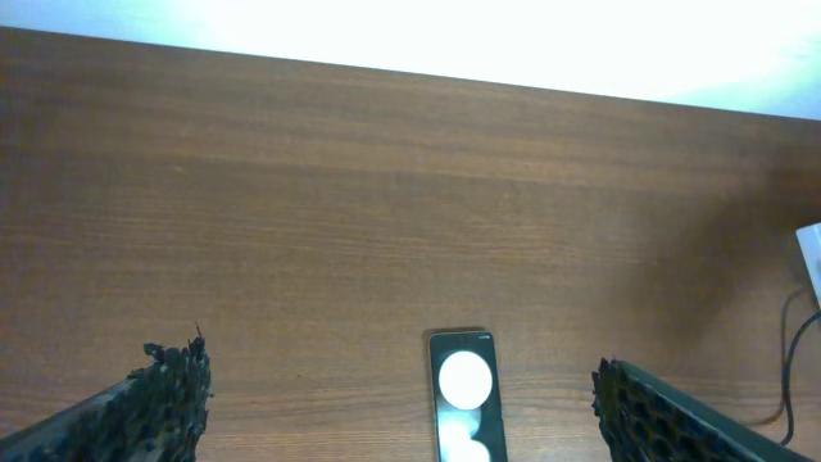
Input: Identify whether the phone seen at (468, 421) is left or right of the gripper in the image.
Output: Right.
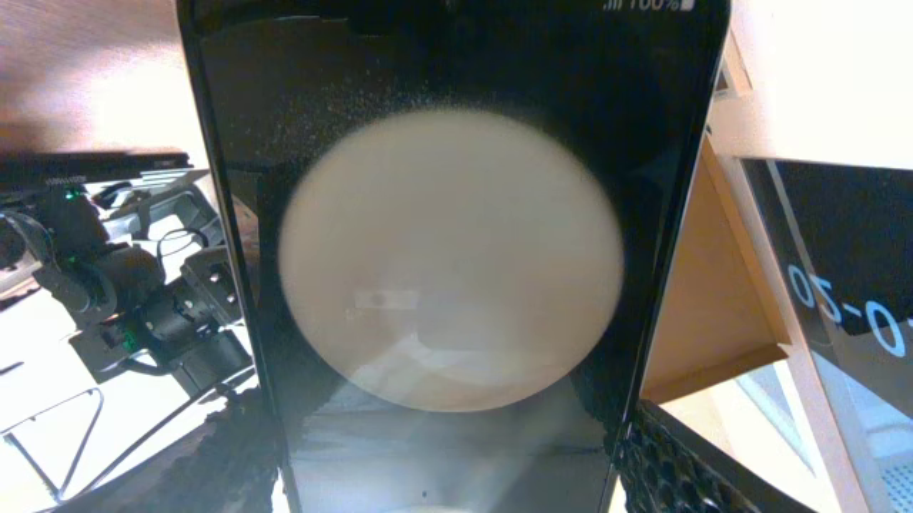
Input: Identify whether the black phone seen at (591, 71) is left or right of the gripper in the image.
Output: Right.
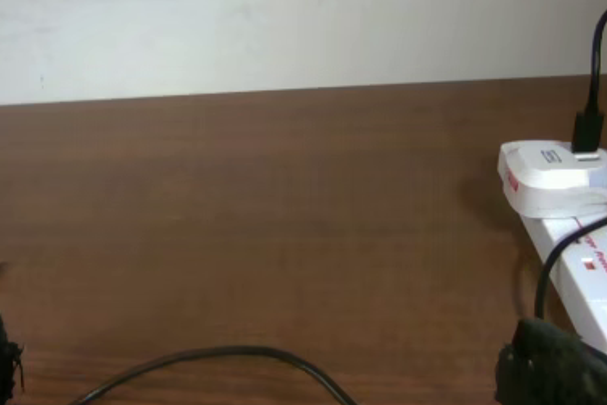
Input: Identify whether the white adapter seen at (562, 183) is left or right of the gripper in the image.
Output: Right.
